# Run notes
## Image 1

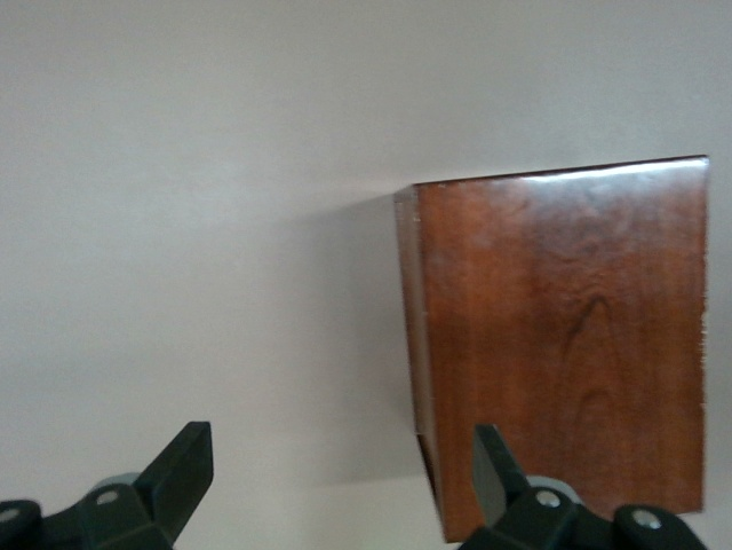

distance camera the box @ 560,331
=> That's 401 mm.
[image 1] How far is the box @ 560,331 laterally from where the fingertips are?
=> Something like 182 mm right.
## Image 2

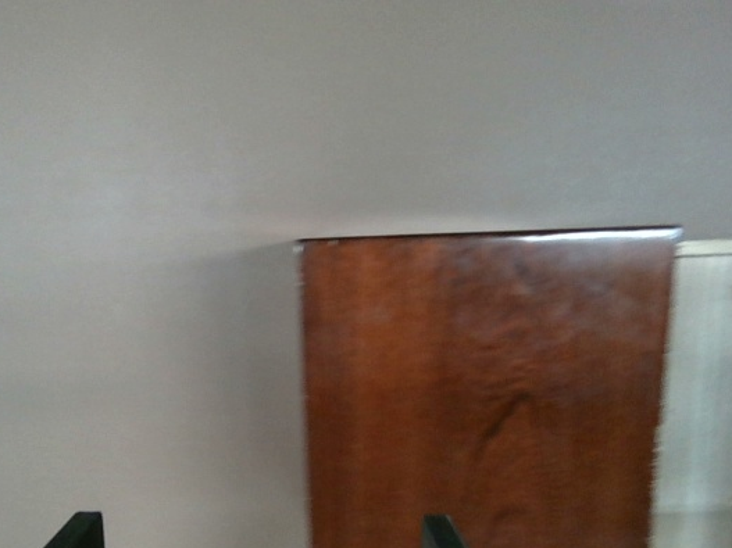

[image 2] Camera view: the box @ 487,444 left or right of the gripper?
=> Right, that's it.
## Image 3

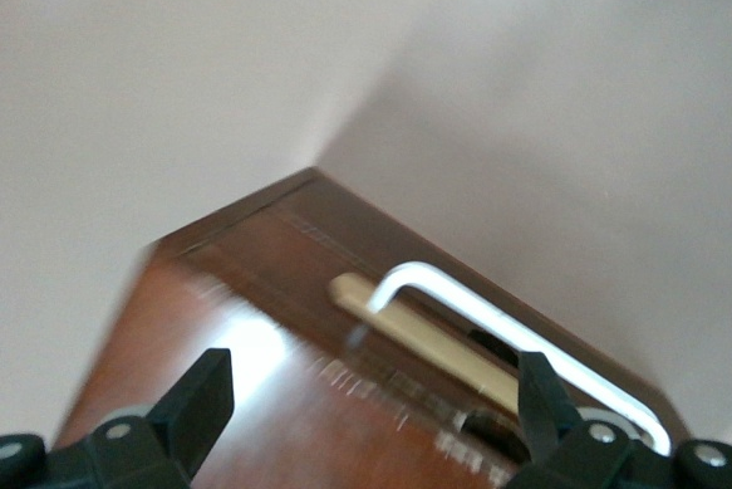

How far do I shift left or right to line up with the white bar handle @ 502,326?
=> That's 58 mm right.
